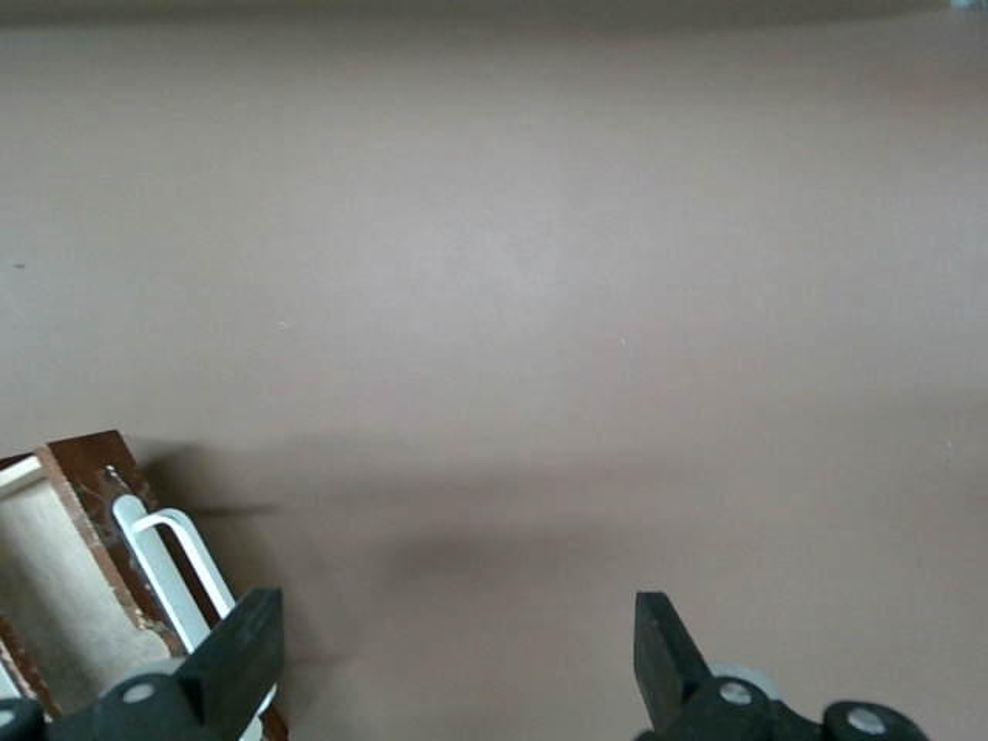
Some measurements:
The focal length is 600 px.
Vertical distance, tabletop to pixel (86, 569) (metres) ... 0.160
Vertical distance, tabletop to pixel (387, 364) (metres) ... 0.000
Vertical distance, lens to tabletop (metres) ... 0.600
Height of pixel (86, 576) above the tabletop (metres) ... 0.162
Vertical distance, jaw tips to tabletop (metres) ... 0.442
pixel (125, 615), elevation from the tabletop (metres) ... 0.157
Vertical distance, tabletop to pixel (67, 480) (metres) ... 0.162
